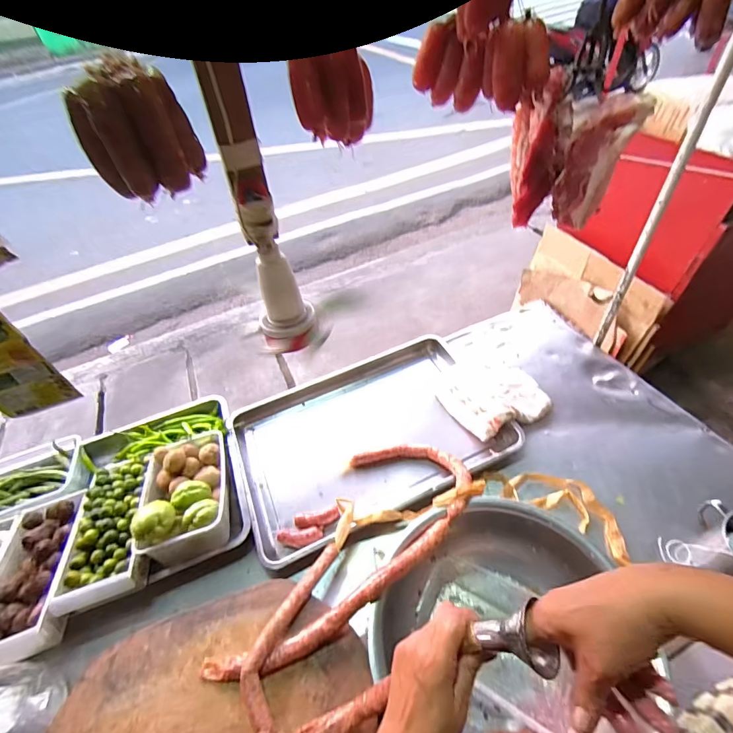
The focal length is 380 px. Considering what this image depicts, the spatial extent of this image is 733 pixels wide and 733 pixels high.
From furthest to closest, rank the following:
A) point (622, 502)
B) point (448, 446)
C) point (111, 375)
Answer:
point (111, 375), point (448, 446), point (622, 502)

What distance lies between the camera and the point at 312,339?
0.551 m

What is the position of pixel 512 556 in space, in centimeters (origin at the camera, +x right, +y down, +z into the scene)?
(25.3, 32.8, 66.5)

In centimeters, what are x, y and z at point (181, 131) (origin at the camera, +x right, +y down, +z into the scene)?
(-16.6, -21.1, 34.4)

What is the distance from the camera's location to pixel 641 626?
0.837ft

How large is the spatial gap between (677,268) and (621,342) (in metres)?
0.307

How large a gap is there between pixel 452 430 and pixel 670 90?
1398 millimetres

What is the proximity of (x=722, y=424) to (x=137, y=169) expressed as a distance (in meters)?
2.031

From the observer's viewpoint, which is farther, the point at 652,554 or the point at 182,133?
the point at 652,554

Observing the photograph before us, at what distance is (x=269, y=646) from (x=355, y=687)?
130 mm

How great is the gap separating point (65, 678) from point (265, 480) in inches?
16.42

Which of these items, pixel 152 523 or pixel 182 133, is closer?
pixel 182 133

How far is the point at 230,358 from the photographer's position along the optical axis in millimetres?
1999

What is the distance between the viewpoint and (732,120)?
1158mm

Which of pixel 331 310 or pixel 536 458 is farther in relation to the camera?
pixel 331 310

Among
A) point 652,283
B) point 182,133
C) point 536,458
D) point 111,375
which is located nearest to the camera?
point 182,133

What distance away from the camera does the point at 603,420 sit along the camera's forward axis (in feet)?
2.844

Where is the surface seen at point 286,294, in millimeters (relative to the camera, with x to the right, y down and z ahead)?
(-107, -97, 519)

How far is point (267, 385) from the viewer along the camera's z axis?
2.081 meters

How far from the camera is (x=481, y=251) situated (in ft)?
7.868

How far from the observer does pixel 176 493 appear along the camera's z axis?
696mm

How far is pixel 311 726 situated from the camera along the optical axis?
0.486 meters

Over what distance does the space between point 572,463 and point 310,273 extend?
232.0 cm
